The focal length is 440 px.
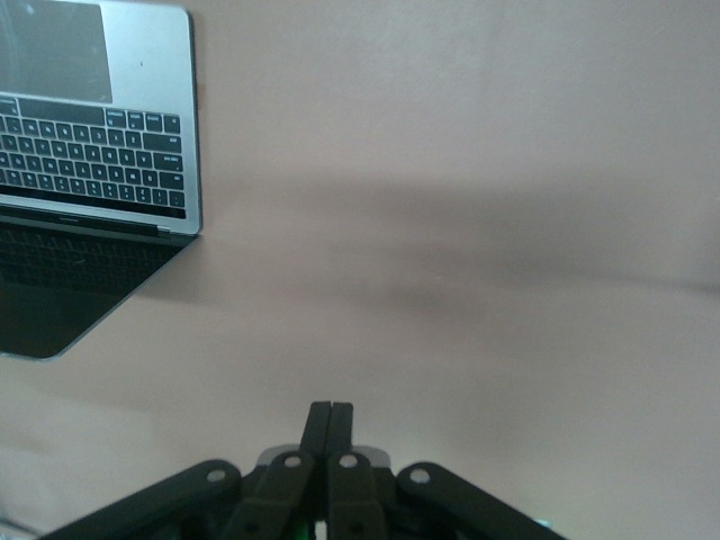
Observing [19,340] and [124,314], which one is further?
[124,314]

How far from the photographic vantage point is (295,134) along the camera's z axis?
41.5 cm

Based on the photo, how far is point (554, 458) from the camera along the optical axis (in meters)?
0.511

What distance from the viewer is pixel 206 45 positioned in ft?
1.304

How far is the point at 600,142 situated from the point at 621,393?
269 millimetres

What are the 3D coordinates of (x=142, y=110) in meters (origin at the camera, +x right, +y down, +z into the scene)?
(-0.215, -0.157, 0.420)

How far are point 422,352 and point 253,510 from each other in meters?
0.405

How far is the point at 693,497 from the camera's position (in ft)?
1.650

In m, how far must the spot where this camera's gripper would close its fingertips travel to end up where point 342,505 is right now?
0.072

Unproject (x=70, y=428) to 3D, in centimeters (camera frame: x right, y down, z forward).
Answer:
(-41.6, 22.2, 61.2)

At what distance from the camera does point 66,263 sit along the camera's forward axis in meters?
0.407

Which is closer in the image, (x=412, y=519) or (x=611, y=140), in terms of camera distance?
(x=412, y=519)

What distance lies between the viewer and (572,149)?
0.385 meters

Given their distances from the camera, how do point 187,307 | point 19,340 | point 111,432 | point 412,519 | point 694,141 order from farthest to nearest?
point 111,432
point 187,307
point 694,141
point 19,340
point 412,519

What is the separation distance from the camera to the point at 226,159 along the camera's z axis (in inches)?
17.09

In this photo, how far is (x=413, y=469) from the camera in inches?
4.39

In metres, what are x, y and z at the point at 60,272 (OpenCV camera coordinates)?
(-0.274, 0.001, 0.391)

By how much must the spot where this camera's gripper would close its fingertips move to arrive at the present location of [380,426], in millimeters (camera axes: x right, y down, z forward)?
(33, 130, 367)

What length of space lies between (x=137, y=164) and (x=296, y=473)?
42.4cm

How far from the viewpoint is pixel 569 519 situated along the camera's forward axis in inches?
21.33

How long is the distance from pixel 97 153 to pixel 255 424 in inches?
14.35

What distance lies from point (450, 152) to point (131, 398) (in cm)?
50.9

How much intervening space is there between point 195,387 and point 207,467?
0.484 m

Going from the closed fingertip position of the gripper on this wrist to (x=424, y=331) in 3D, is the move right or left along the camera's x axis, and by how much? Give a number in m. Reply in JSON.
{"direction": "right", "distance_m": 0.078}

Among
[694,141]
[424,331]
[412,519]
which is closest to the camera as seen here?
[412,519]

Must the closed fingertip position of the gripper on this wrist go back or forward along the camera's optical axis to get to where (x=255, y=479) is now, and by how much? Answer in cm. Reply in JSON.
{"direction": "back", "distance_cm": 4.8}
